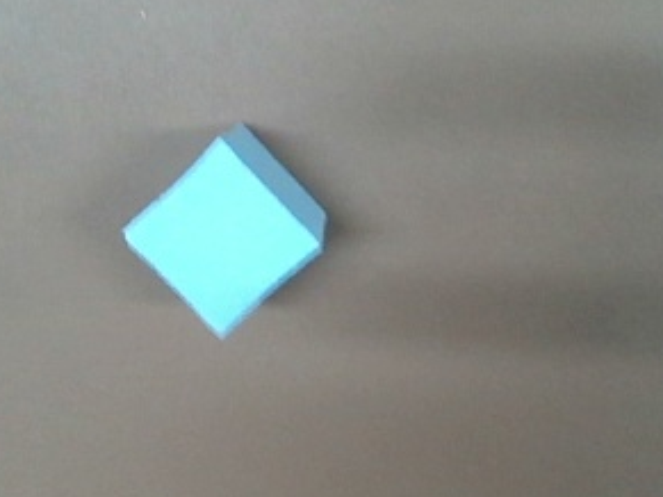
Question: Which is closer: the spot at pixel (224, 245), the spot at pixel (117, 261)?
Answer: the spot at pixel (224, 245)

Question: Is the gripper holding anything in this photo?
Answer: No, no gripper is visible and nothing is being held

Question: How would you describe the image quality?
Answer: Slightly blurry and grainy, with dim, soft shadows

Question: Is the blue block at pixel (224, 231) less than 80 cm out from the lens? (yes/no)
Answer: yes

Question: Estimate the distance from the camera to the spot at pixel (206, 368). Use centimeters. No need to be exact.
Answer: about 44 cm

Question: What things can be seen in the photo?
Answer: A light blue block on a plain grey-brown surface

